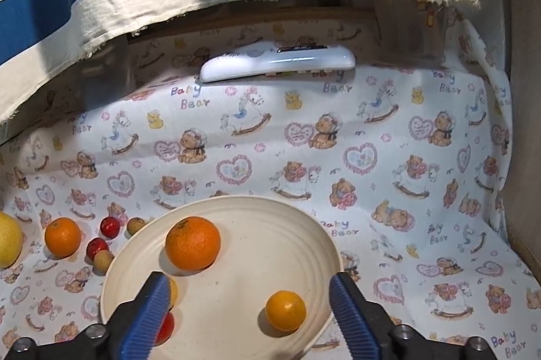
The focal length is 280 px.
| the tiny orange fruit at (x=284, y=306) distance from viewpoint | 17.1 centimeters |
| the tiny orange fruit at (x=284, y=306) width, estimated | 2.7 centimeters |
| the small red fruit at (x=110, y=225) depth from viewpoint | 29.5 centimeters |
| the white plate at (x=221, y=343) z distance from camera | 17.8 centimeters |
